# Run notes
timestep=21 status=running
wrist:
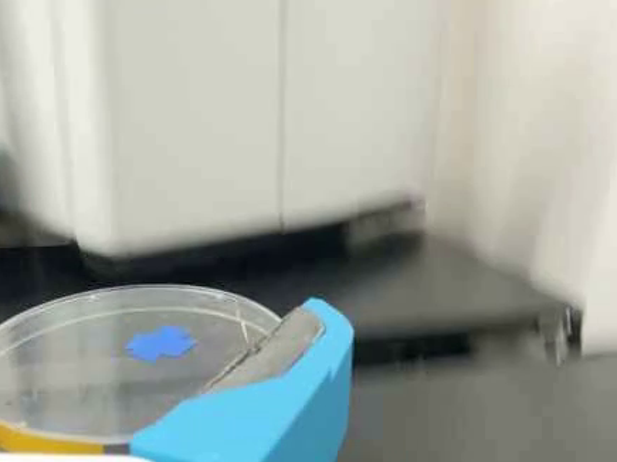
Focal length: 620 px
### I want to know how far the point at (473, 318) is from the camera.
359 millimetres

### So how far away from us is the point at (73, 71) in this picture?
339 millimetres

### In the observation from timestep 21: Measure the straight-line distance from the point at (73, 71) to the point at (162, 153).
61 millimetres

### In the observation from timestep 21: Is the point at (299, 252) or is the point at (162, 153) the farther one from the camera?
The point at (299, 252)

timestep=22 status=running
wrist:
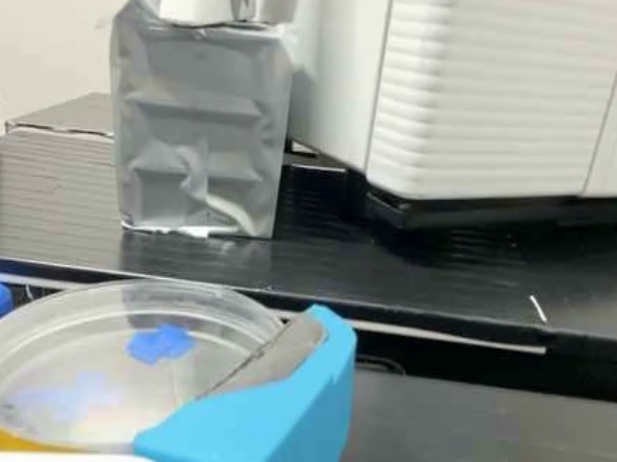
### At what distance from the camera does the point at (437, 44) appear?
297 millimetres

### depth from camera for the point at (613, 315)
298 millimetres

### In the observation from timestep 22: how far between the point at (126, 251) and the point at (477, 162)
190 millimetres

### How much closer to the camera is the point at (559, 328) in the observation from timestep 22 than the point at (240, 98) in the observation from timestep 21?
103 millimetres

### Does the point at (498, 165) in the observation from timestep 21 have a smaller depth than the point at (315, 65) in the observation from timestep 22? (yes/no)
No

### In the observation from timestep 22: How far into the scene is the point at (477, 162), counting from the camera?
327 millimetres

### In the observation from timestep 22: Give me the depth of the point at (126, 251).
326 millimetres

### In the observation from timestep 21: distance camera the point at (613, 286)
427 millimetres

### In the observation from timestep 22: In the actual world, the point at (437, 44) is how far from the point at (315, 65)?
112 millimetres

